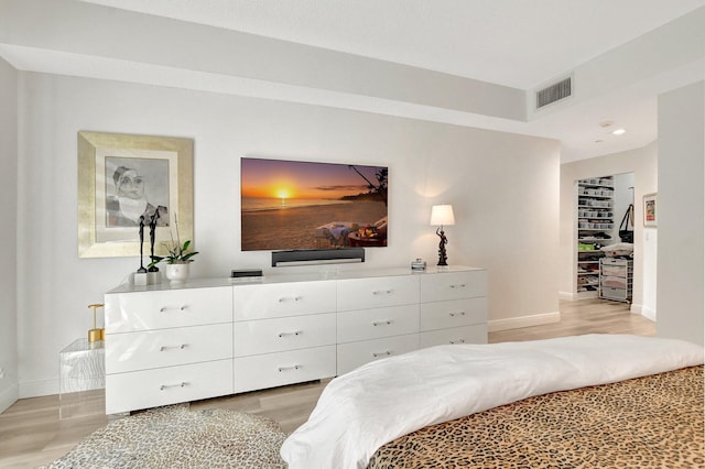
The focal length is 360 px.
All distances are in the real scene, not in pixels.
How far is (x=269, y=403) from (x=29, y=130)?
260 centimetres

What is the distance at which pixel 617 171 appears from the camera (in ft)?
18.0

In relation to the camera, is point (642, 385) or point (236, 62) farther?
point (236, 62)

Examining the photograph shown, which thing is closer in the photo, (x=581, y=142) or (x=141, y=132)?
(x=141, y=132)

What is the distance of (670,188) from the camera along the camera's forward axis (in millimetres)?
3104

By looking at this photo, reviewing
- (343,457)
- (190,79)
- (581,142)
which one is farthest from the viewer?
(581,142)

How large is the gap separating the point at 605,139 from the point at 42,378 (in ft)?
20.5

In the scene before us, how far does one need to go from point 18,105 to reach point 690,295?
5.39 m

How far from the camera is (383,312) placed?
308cm

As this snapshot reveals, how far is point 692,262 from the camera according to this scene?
116 inches

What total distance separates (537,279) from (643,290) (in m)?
1.91

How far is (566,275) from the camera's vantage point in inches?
245

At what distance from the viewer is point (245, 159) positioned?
3.08 m

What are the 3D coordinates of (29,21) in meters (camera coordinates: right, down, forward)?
(-2.03, -1.34, 2.25)

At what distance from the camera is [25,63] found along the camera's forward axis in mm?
2449

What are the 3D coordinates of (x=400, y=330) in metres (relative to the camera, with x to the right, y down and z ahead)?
(0.42, 0.84, 3.13)

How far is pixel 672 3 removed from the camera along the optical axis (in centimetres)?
240

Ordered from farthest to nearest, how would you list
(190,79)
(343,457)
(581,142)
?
1. (581,142)
2. (190,79)
3. (343,457)

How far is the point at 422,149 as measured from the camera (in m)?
3.85

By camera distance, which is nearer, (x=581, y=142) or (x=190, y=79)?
(x=190, y=79)

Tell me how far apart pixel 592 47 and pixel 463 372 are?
10.1 feet

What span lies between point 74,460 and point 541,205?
4942 mm

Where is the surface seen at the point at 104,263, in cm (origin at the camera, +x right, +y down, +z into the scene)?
(-190, 22, 275)
